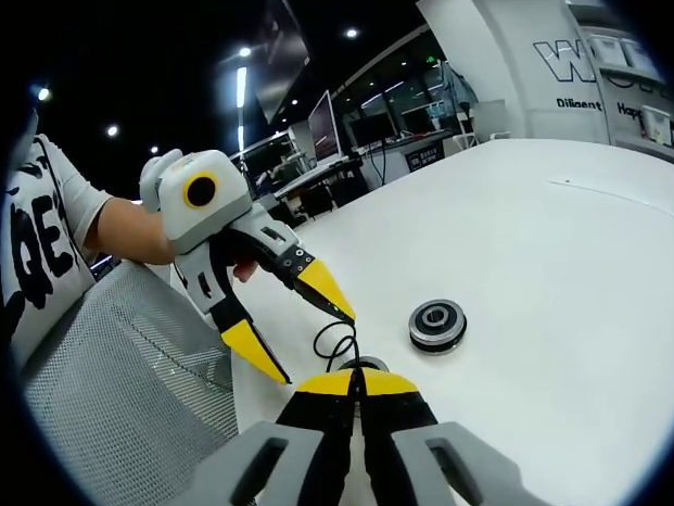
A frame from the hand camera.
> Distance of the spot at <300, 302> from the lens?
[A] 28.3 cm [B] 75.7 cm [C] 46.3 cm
A
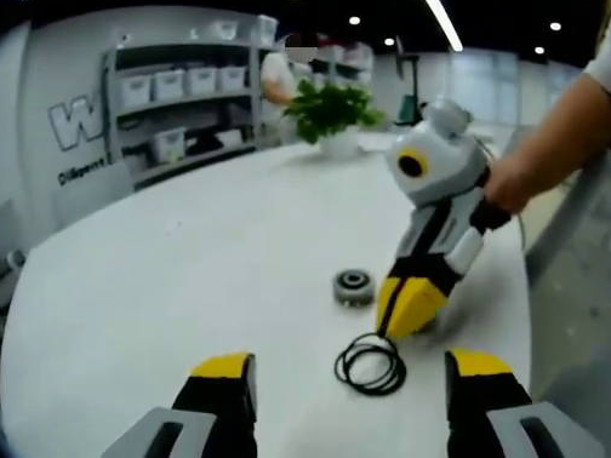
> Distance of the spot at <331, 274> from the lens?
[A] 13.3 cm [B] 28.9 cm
B
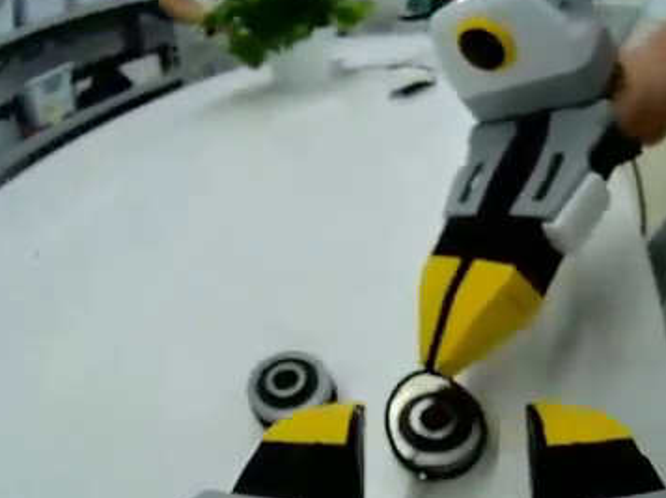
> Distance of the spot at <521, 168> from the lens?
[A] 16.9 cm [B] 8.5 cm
A
